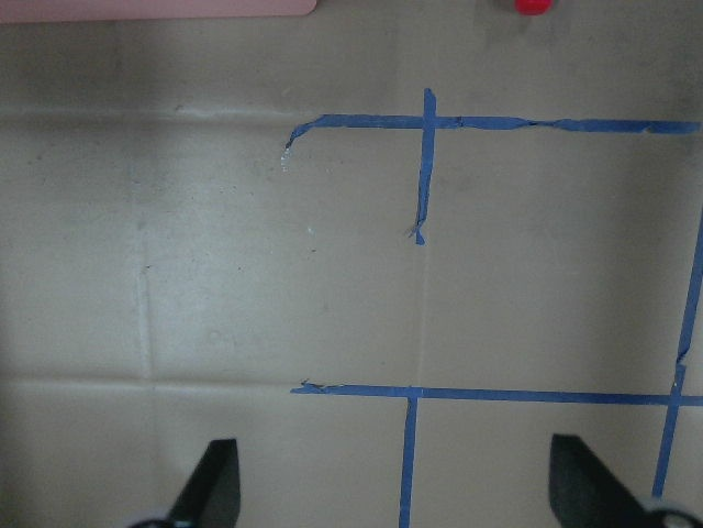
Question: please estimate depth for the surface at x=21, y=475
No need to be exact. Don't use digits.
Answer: Fifty centimetres.

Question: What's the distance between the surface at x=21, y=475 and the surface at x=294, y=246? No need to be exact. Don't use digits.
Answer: Thirty-six centimetres.

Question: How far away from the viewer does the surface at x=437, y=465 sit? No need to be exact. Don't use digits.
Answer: Forty-nine centimetres.

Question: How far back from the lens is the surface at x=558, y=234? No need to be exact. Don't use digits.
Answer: Forty-four centimetres.

